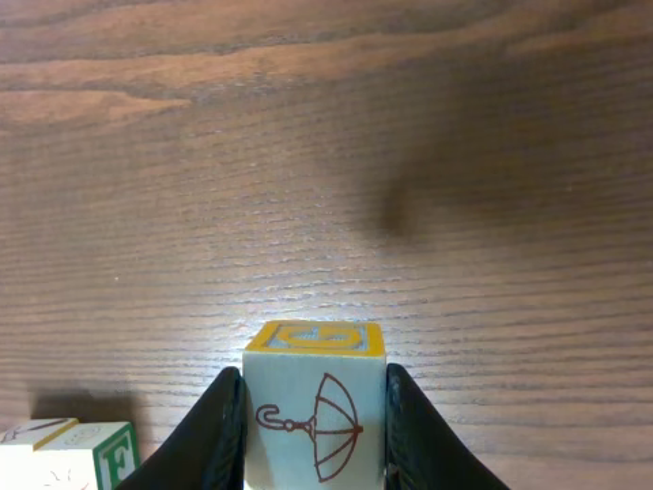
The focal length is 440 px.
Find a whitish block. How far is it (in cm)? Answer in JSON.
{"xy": [314, 361], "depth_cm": 8.6}
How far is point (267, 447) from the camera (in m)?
0.087
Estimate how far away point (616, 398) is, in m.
0.171
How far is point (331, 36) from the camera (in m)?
0.189
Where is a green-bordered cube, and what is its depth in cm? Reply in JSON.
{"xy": [87, 460], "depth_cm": 18.7}
